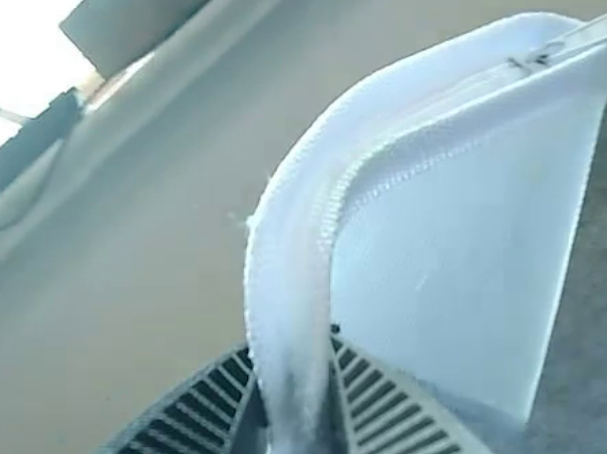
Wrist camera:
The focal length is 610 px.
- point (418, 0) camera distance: 0.471 metres
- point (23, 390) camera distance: 0.464 metres
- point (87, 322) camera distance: 0.463 metres
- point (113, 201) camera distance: 0.442 metres
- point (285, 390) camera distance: 0.116 metres
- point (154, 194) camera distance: 0.449 metres
